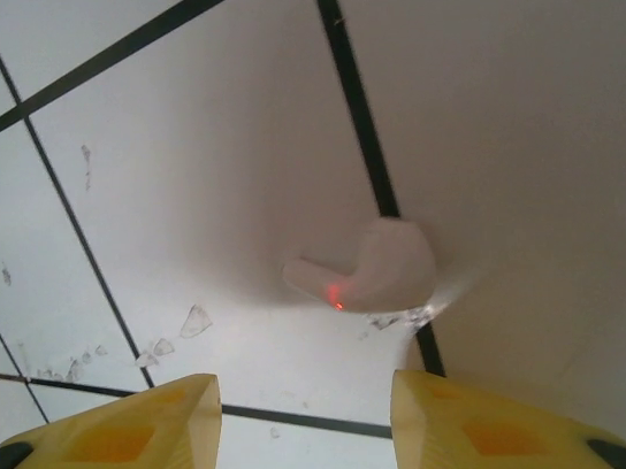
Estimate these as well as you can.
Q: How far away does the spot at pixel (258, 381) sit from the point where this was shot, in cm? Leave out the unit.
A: 12.1
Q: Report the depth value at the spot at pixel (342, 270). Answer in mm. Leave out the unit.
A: 94
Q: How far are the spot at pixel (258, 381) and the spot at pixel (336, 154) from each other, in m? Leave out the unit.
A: 0.068
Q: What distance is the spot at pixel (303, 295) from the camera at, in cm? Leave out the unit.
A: 10.2
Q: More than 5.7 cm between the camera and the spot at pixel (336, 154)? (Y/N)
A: Y.
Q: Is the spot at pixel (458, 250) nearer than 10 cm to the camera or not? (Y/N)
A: Y.
